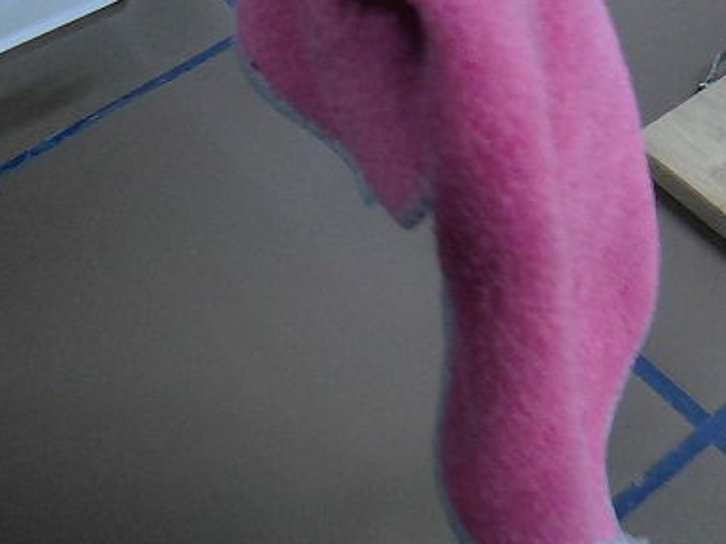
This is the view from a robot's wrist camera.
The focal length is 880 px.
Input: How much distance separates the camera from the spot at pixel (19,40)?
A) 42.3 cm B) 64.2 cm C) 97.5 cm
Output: B
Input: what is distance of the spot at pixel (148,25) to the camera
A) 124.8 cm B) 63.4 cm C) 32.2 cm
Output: B
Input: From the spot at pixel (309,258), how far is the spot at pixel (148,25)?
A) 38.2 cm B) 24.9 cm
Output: B
